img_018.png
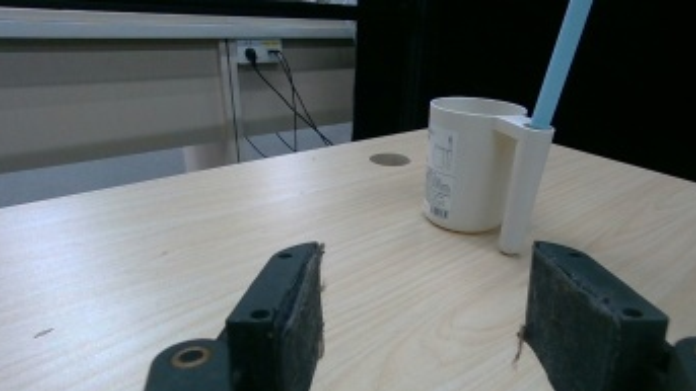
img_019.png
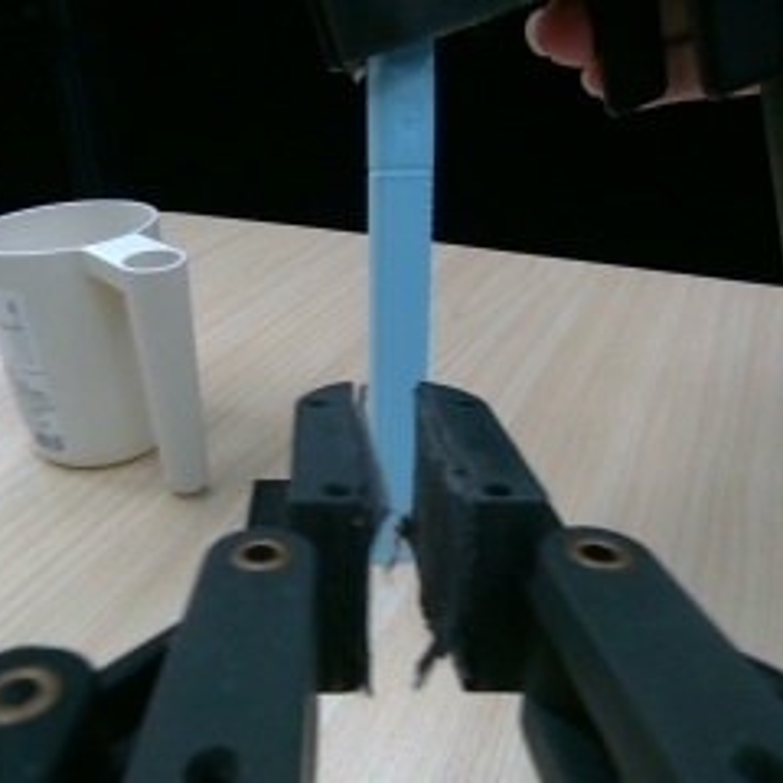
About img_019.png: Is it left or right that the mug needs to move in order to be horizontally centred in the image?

right

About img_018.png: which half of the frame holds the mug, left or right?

right

